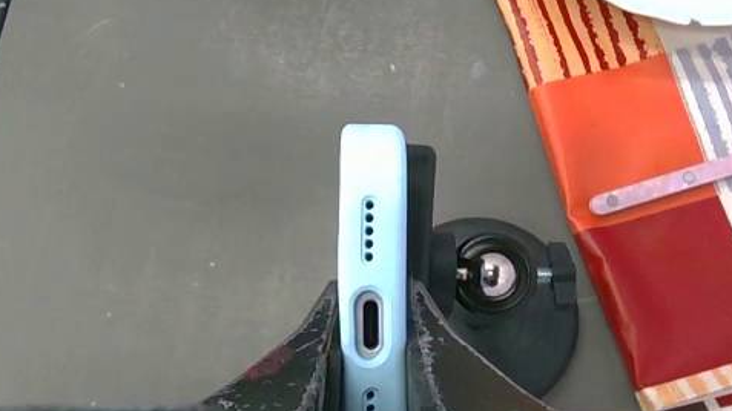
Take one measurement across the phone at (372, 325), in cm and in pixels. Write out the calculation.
Physical size ≈ 1.1 cm
Endpoints: (340, 326), (406, 325)
Size in pixels = √((406 - 340)² + (326 - 325)²) = 66 px
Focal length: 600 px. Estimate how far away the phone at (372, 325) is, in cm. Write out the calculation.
Distance = focal length · physical size / size in pixels = 600 · 1.1 / 66 = 10.0 cm
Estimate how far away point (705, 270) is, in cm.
33.3
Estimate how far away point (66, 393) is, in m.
0.369
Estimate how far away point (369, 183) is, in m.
0.103
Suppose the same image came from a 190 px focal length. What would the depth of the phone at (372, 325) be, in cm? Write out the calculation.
Distance = focal length · physical size / size in pixels = 190 · 1.1 / 66 = 3.2 cm
